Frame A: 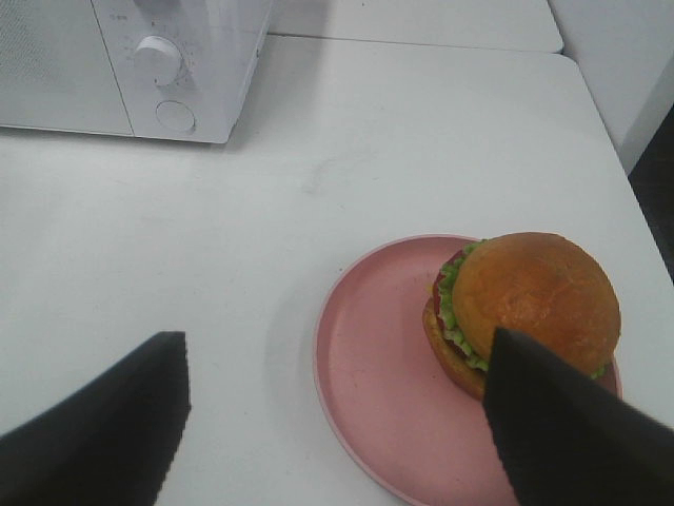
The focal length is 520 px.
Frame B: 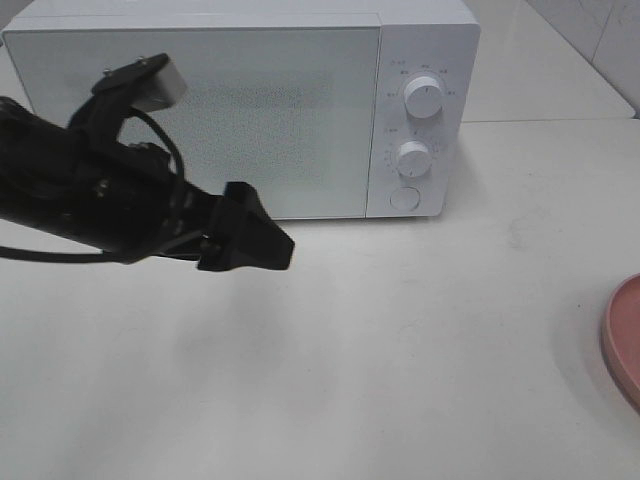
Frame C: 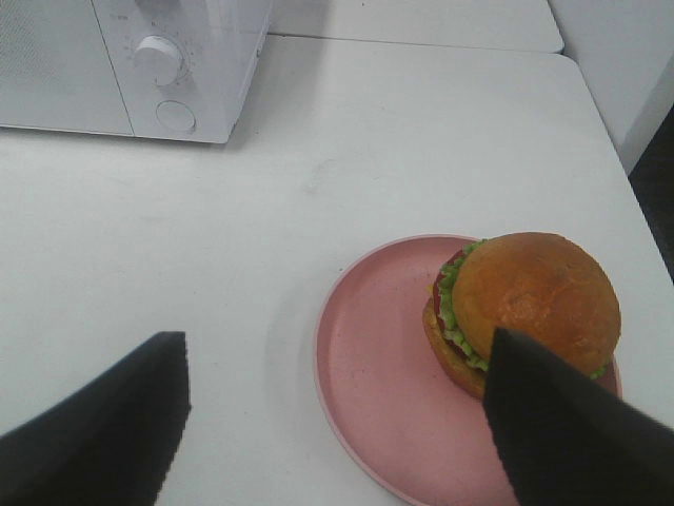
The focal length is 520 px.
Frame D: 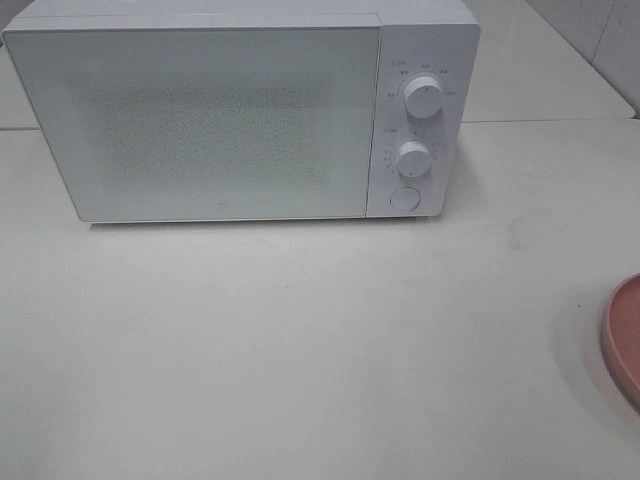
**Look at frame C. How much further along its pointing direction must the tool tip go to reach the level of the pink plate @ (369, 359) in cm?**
Around 22.3 cm.

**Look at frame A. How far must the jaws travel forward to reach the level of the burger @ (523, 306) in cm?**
Around 16.5 cm.

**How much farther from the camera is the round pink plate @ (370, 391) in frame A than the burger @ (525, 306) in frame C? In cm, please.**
6.4 cm.

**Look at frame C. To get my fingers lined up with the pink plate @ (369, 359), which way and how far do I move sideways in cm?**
Right 2.8 cm.

